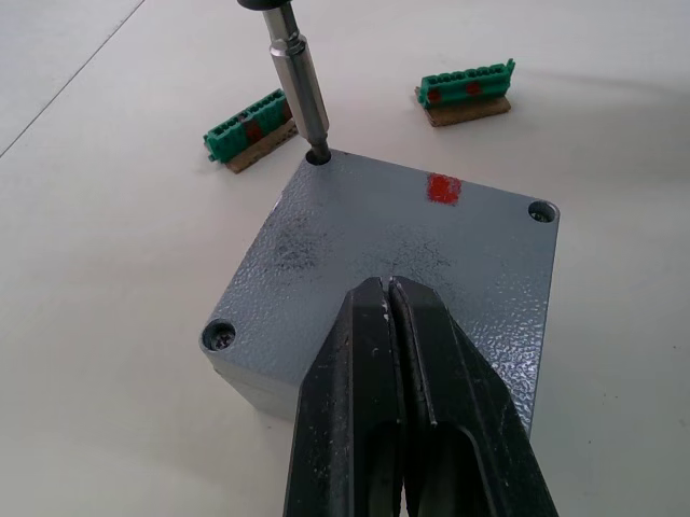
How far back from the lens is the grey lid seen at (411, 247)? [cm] approximately 10.1 centimeters
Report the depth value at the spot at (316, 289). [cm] approximately 9.5 centimeters
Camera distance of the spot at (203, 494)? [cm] approximately 11.4 centimeters
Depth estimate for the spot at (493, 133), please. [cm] approximately 19.4 centimeters
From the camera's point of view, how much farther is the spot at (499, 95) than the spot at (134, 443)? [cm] approximately 7.7 centimeters
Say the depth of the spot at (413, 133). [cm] approximately 19.6 centimeters
